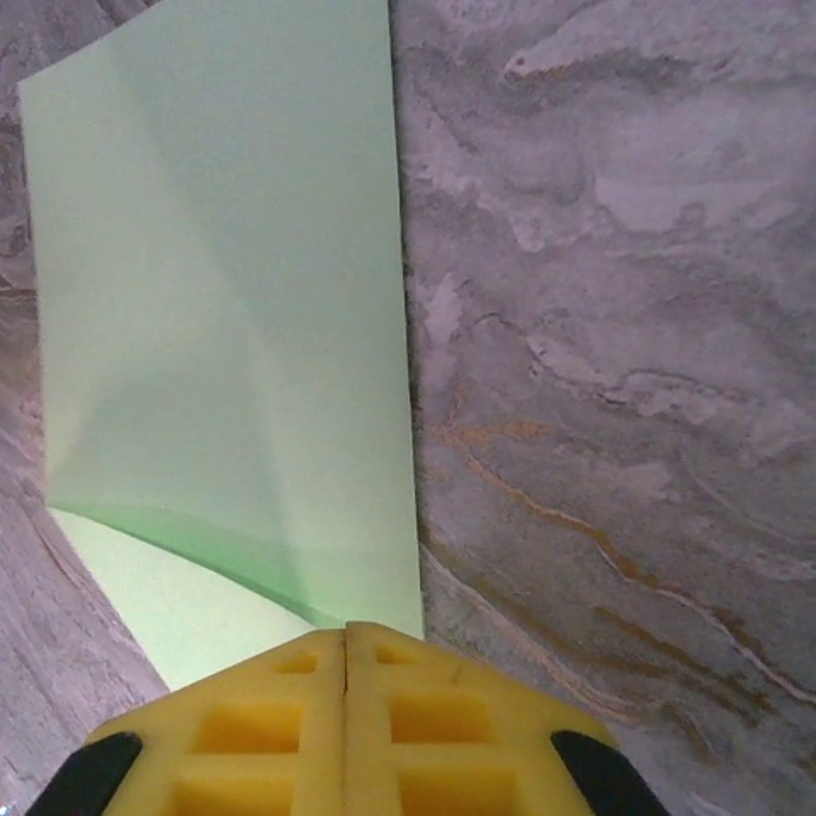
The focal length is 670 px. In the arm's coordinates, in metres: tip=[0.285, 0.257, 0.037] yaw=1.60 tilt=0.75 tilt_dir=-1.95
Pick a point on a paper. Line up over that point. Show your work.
Paper: at (213, 152)
Spot straight below the gripper: (429, 605)
Offset right in the picture ≈ -0.046 m
Offset up in the picture ≈ 0.077 m
Picture right, in the arm's axes = (cos(yaw), sin(yaw)) = (cos(1.60), sin(1.60)) = (-0.029, 1.000)
Picture up, in the arm's axes = (-sin(yaw), cos(yaw)) = (-1.000, -0.029)
Move = offset right × picture right + offset up × picture up = -0.046 × (-0.029, 1.000) + 0.077 × (-1.000, -0.029) = (-0.076, -0.048) m
Target = tip + move = (0.285, 0.257) + (-0.076, -0.048) = (0.209, 0.209) m
Distance to move = √((-0.076)² + (-0.048)²) = 0.090 m
Already lined up (within 0.02 m)? 0.090 ≥ 0.02, so no
